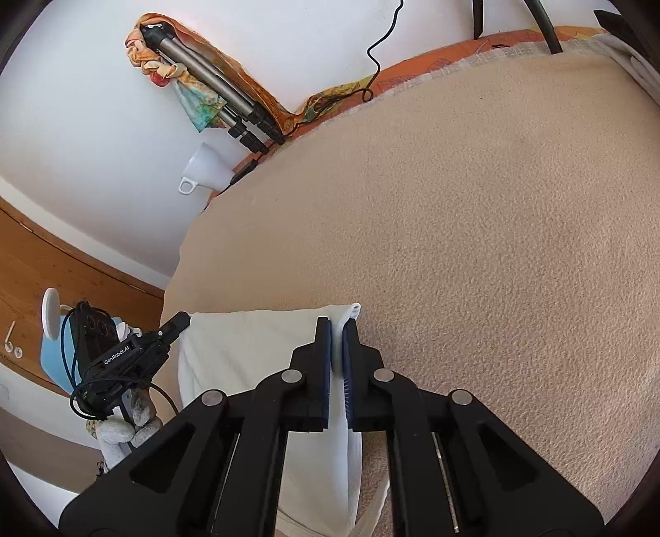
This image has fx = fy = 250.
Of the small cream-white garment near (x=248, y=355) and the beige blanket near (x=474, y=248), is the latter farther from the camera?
No.
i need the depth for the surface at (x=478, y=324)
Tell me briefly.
Its depth is about 104 mm.
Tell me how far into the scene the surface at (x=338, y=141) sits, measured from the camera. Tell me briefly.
The surface at (x=338, y=141) sits about 248 mm away.
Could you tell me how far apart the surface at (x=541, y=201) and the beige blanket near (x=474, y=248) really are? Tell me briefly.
Approximately 49 mm.
